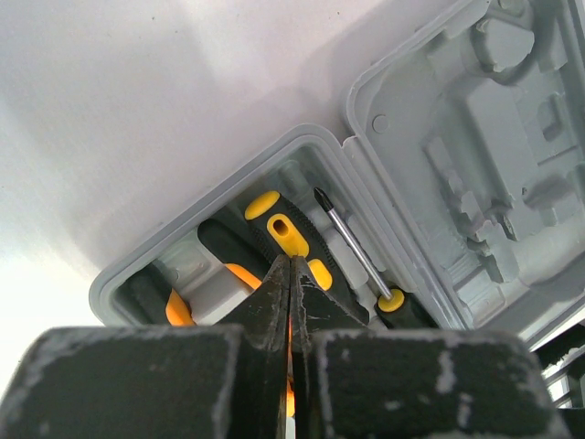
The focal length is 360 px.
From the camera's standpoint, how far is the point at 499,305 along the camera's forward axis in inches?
9.02

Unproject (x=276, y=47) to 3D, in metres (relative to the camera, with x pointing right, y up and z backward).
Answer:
(-0.008, 0.073, -0.149)

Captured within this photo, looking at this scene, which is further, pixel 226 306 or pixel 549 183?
pixel 549 183

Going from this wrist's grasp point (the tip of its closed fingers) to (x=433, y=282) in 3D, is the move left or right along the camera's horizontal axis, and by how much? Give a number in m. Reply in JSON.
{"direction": "right", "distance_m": 0.074}

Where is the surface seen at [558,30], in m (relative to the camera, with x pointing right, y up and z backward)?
(0.135, 0.098, -0.182)

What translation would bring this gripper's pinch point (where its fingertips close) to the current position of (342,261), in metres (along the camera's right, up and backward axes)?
(0.025, -0.001, -0.020)

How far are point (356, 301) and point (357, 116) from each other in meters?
0.09

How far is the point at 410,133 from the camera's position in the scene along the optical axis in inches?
6.68

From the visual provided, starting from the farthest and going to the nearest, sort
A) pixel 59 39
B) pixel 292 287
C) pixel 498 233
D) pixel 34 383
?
pixel 498 233
pixel 59 39
pixel 292 287
pixel 34 383

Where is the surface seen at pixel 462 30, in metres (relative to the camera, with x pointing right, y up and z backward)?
(0.077, 0.087, -0.162)

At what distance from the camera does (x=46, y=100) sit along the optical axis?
0.13m

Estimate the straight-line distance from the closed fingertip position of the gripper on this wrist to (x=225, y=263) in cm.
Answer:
2.7

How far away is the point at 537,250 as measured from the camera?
227 mm

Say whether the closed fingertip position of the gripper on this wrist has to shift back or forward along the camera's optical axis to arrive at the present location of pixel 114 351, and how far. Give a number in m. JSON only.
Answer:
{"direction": "back", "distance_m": 0.117}

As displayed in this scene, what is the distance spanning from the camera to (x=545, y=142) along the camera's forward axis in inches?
7.91

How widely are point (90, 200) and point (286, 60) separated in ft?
0.33

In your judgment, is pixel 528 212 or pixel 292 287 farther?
pixel 528 212

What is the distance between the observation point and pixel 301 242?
14.9 cm

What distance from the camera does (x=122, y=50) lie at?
135 mm

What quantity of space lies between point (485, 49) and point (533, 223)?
0.11 meters

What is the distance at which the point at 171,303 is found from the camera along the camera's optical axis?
0.495 feet

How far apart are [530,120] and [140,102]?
0.651ft

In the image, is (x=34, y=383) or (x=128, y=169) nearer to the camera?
(x=34, y=383)

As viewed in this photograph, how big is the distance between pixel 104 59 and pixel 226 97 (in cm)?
4.7

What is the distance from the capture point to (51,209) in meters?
0.14

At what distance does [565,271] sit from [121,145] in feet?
0.92

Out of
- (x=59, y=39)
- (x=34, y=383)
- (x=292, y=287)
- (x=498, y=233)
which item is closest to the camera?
(x=34, y=383)
